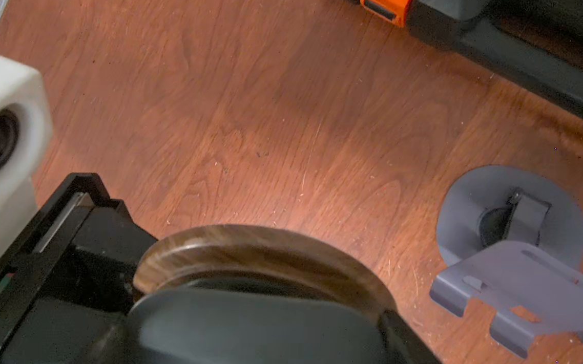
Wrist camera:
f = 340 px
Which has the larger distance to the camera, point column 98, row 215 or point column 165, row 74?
point column 165, row 74
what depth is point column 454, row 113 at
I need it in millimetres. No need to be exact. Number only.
263
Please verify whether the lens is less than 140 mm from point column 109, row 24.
no
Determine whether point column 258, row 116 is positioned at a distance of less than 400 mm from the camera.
yes
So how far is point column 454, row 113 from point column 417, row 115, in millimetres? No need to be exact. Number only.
25
